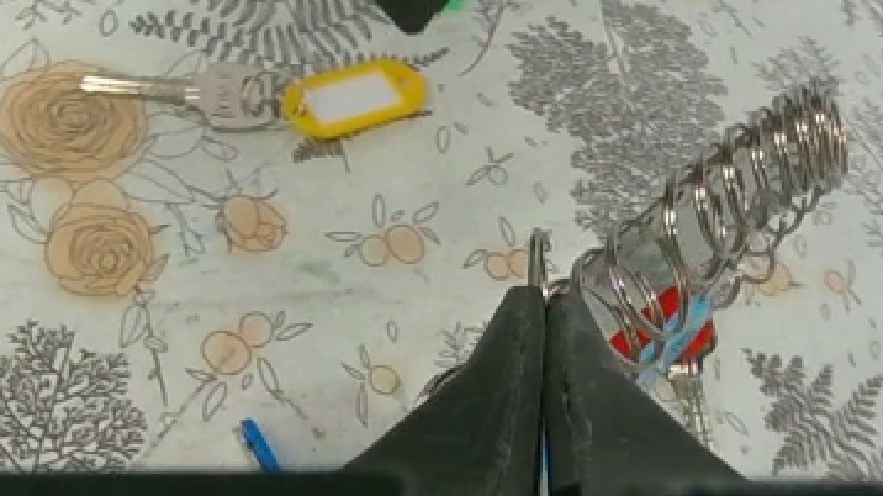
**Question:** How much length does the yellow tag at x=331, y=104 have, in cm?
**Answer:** 4.6cm

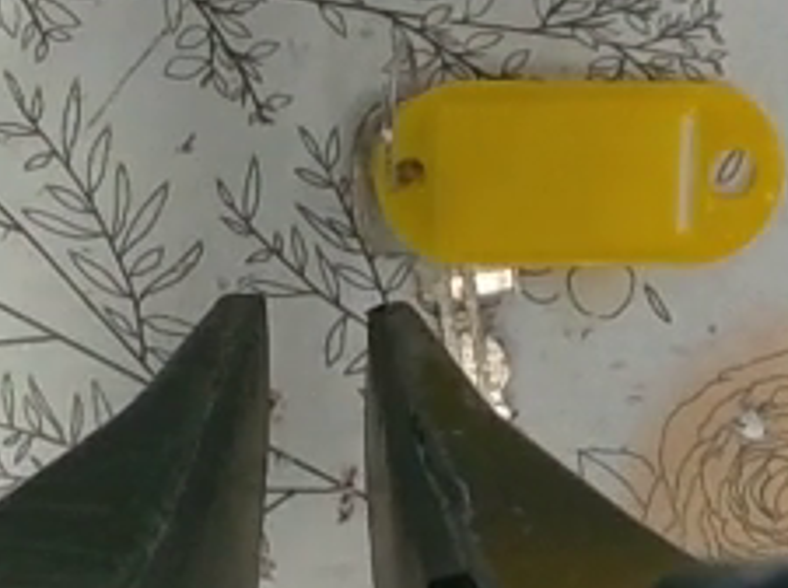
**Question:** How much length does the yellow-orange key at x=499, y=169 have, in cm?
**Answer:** 4.8cm

